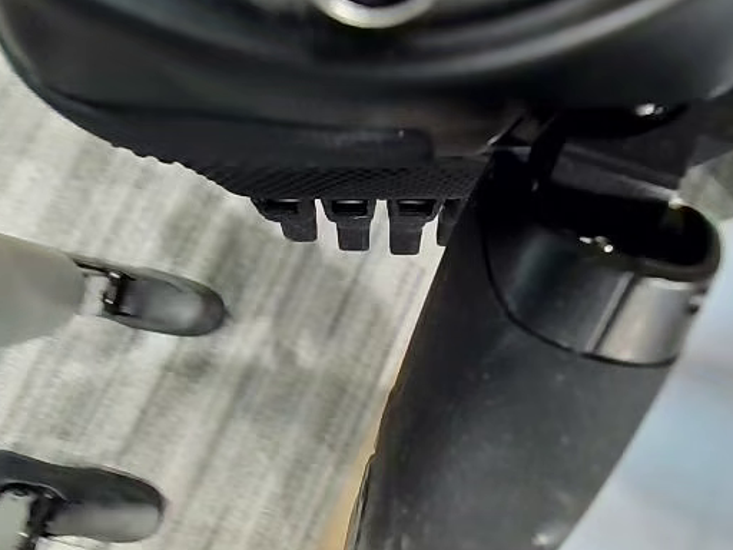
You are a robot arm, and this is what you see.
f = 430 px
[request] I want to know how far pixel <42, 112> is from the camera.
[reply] I'd say 519 millimeters.
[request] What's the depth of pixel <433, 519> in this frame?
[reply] Depth: 78 millimeters.
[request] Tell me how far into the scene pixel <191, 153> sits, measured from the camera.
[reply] Roughly 66 millimeters.
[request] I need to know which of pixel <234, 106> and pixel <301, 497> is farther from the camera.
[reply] Pixel <301, 497> is the farther one.
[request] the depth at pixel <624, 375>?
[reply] 60 millimeters, roughly.
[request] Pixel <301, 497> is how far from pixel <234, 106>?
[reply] Looks like 611 millimeters.
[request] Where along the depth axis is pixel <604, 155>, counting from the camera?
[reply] Around 57 millimeters.
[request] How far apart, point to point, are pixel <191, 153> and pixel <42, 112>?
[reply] I get 591 millimeters.
